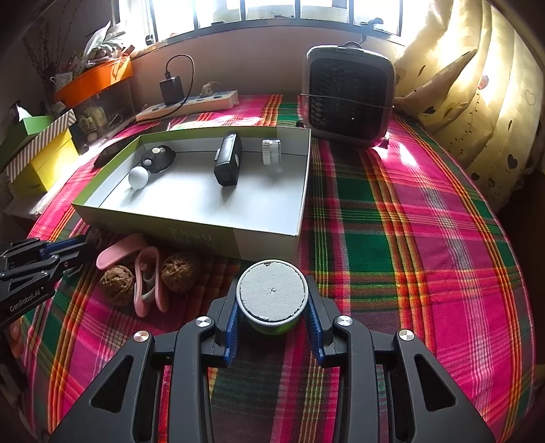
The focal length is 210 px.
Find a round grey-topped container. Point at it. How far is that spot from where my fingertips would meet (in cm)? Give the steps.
Where the fingertips would meet: at (272, 286), depth ≈ 12.9 cm
Round grey-topped container: at (271, 294), depth ≈ 9.4 cm
Forward = object depth - fingertip depth = 9.4 - 12.9 = -3.5 cm
Right of the fingertips ≈ -0.1 cm
Down from the fingertips ≈ -0.6 cm
Total distance = sqrt(forward^2 + right^2 + down^2) = sqrt((-3.5)^2 + (-0.1)^2 + (-0.6)^2) = 3.6 cm
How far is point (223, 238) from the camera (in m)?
0.129
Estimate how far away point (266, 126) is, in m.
0.212
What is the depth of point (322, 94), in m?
0.212
